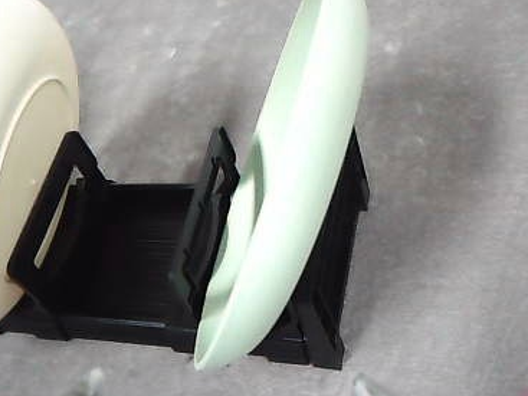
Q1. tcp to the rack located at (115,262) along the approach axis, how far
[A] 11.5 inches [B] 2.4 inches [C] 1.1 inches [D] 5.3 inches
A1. [A] 11.5 inches

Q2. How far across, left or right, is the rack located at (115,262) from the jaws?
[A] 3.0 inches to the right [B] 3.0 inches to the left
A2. [B] 3.0 inches to the left

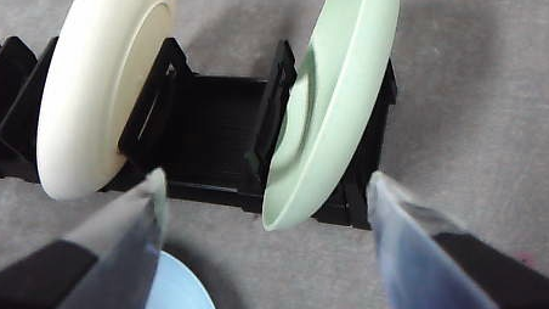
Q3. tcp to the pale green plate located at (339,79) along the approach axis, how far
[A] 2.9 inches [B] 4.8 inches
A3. [B] 4.8 inches

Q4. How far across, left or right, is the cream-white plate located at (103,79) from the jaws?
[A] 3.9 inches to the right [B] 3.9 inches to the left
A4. [B] 3.9 inches to the left

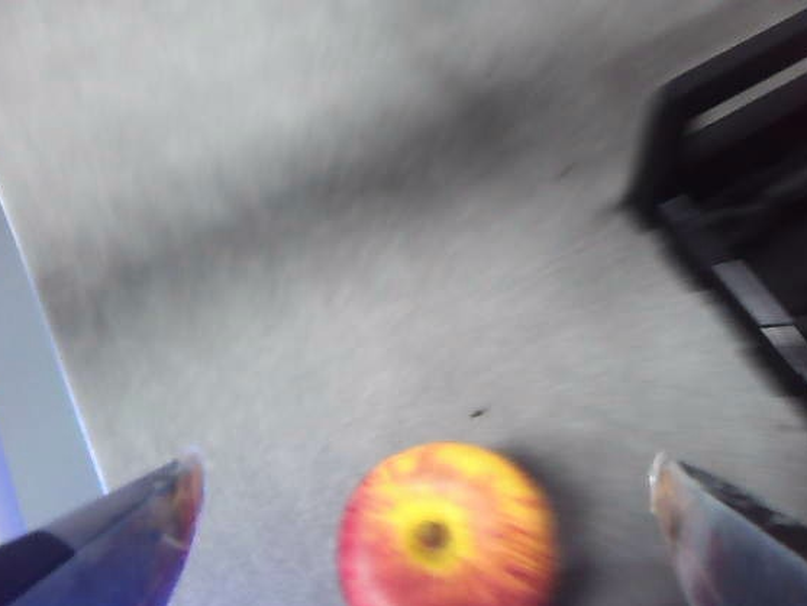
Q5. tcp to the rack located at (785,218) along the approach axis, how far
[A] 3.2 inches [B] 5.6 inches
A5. [B] 5.6 inches

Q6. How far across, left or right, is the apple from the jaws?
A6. 0.2 inches to the right

